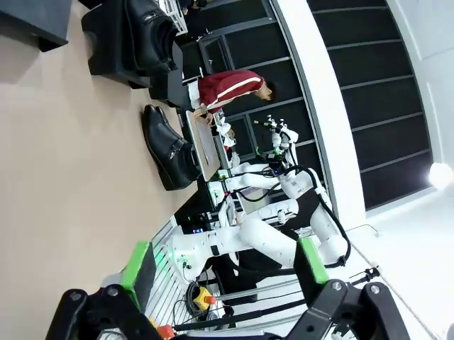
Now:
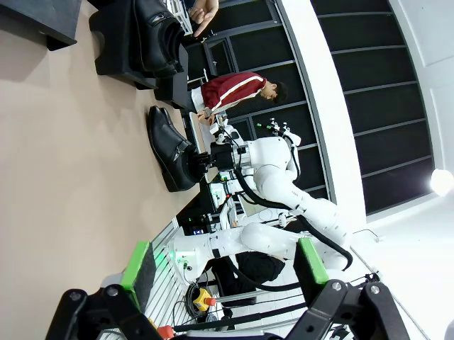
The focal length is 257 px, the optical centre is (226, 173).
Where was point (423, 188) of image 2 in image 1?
[421, 182]
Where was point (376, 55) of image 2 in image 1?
[372, 50]
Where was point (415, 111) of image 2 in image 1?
[412, 105]
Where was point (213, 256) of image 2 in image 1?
[212, 254]
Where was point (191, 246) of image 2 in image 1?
[190, 244]
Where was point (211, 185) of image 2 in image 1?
[209, 183]
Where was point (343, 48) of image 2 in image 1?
[339, 43]
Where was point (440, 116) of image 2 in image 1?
[438, 110]
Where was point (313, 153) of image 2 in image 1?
[311, 149]
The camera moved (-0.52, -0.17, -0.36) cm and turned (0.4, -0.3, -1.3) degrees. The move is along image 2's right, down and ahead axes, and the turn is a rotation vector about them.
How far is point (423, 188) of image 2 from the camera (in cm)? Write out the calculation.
Same point in image 1: (421, 182)
Lens distortion: too large to triangulate
Estimated depth: about 412.0 cm
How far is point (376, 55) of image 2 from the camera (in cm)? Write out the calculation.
Same point in image 1: (372, 50)
Lens distortion: too large to triangulate
Estimated depth: about 389.3 cm
